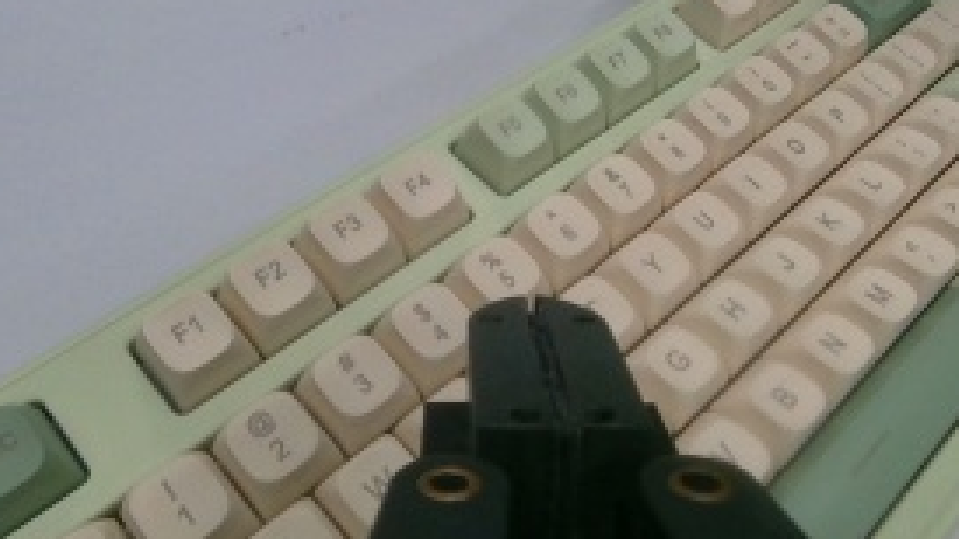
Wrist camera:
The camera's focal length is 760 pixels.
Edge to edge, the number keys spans 1.7 cm.
